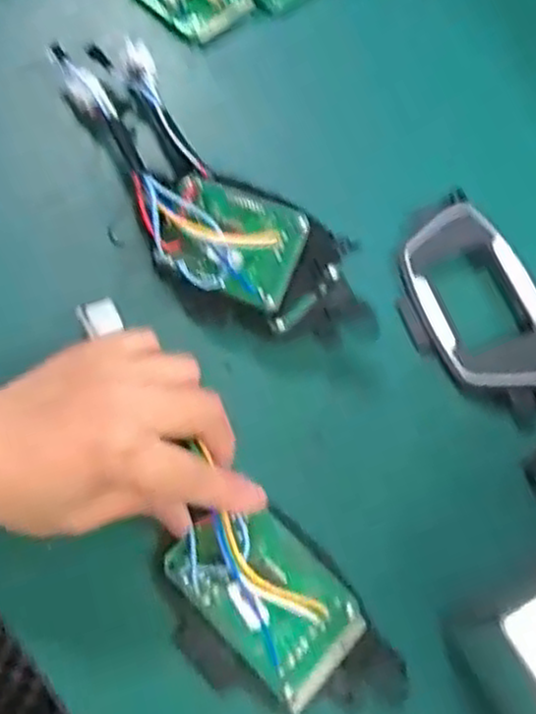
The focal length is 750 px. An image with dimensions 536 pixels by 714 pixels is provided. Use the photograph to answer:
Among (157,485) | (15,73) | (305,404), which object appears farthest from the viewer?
(15,73)

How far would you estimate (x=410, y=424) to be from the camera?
379 millimetres

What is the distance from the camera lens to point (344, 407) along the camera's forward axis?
374 millimetres

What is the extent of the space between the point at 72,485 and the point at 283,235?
0.149 m

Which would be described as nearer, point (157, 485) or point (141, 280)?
point (157, 485)

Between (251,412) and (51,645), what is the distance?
132 millimetres

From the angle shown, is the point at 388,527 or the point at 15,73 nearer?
the point at 388,527

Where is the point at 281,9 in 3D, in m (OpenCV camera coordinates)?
(0.009, -0.225, 0.457)

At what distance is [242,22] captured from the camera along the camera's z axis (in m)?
0.451

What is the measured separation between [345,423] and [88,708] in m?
0.164

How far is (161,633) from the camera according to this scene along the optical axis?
339mm

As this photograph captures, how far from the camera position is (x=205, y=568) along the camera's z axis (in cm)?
33.9

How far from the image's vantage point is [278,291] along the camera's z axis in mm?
365

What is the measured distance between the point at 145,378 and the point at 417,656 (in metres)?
0.174

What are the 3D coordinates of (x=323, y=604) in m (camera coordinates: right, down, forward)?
(0.023, 0.103, 0.342)

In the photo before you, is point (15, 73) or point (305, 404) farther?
point (15, 73)

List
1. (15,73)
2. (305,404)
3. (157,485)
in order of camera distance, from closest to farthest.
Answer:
(157,485)
(305,404)
(15,73)

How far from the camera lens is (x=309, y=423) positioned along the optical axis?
1.233 feet

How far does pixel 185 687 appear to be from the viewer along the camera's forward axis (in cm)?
33.4

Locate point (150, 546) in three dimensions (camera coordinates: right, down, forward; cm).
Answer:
(-5.3, 8.2, 34.8)

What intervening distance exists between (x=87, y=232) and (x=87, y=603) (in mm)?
224

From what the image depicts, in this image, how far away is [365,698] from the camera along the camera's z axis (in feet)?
1.124

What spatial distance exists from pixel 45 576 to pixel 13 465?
0.069m
